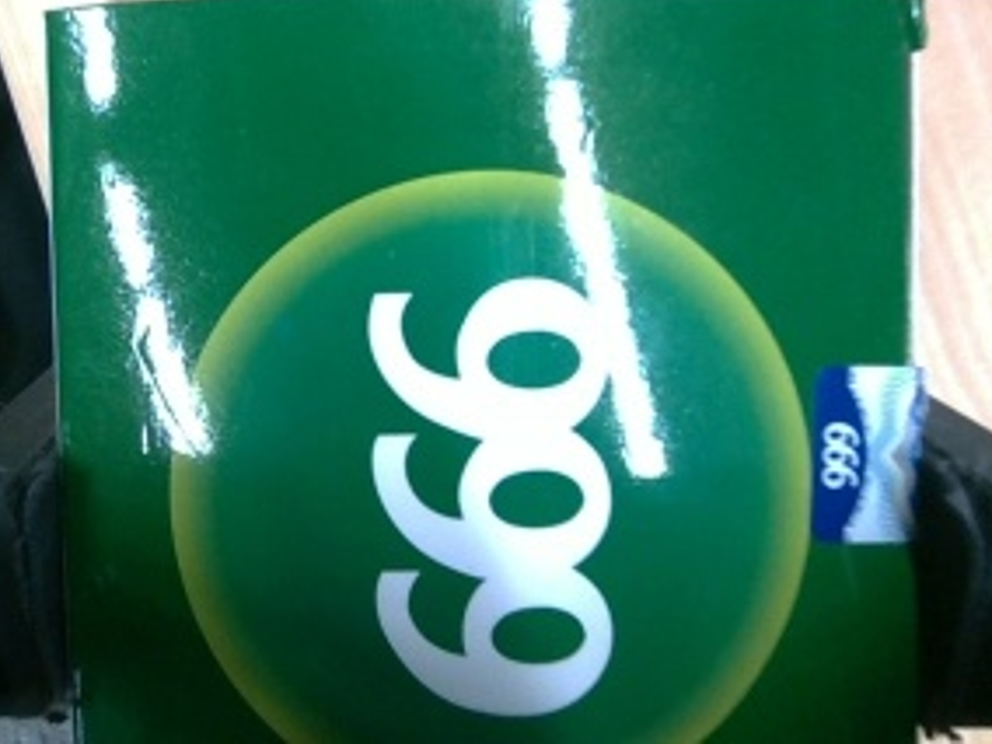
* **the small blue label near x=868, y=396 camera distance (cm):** 7
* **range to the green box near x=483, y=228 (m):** 0.07
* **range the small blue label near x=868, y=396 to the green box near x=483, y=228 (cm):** 4
